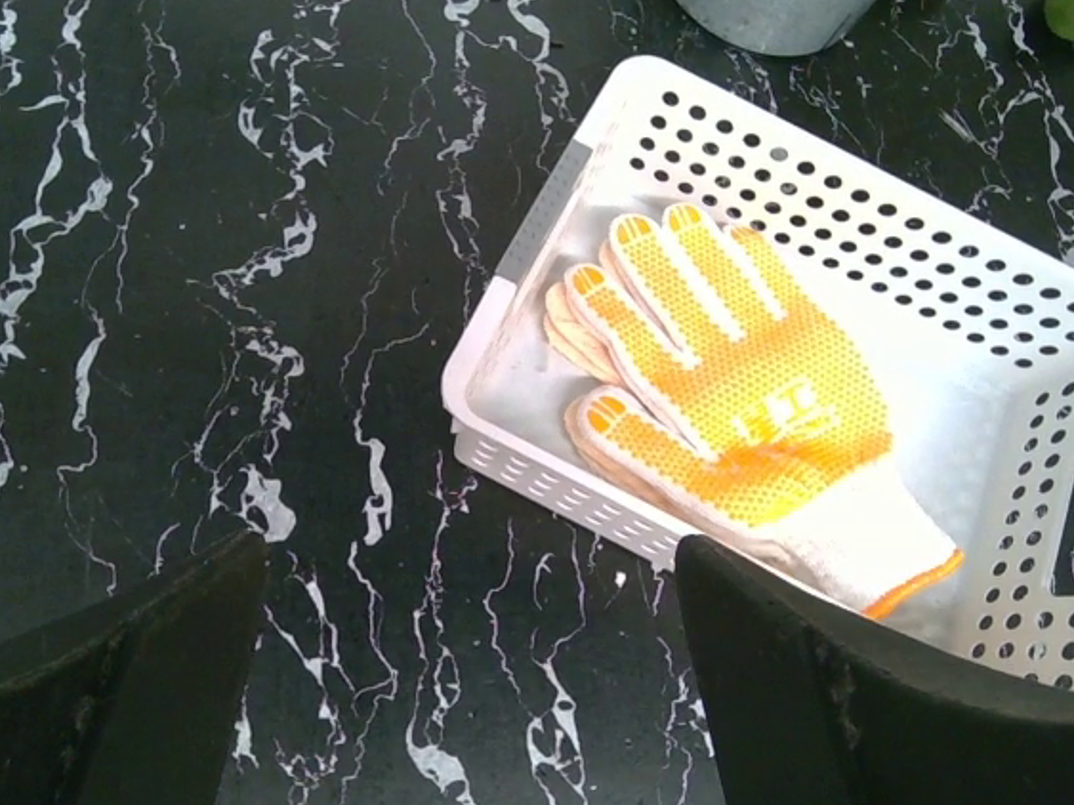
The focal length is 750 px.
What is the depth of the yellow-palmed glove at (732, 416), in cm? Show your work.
Actual size ≈ 21.6 cm
Edges: (601, 263), (895, 606)
Size in pixels = √((895 − 601)² + (606 − 263)²) = 452 px
Depth = focal length × actual size / size in pixels = 750 × 21.6 / 452 = 35.8 cm
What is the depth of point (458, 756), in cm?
33.5
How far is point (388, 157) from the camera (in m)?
0.417
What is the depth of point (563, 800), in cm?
33.6
